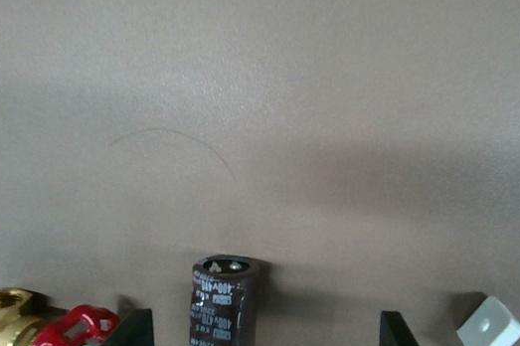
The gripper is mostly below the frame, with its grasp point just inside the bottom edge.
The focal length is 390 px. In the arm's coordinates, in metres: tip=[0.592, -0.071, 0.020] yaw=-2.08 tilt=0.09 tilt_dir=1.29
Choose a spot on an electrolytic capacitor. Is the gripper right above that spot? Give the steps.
Electrolytic capacitor: pixel (219, 330)
Going straight down, the gripper lands at: (274, 305)
Offset right in the picture ≈ -0.021 m
Offset up in the picture ≈ 0.000 m
Picture right, in the arm's axes = (cos(yaw), sin(yaw)) = (cos(-2.08), sin(-2.08)) = (-0.487, -0.873)
Picture up, in the arm's axes = (-sin(yaw), cos(yaw)) = (0.873, -0.487)
Move = offset right * picture right + offset up * picture up = -0.021 * (-0.487, -0.873) + 0.000 * (0.873, -0.487) = (0.010, 0.018) m
New position = tip + move = (0.592, -0.071) + (0.010, 0.018) = (0.602, -0.053) m
Length of the move = sqrt(0.010^2 + 0.018^2) = 0.021 m
Lined up (within 0.02 m)? 0.021 >= 0.02, so no
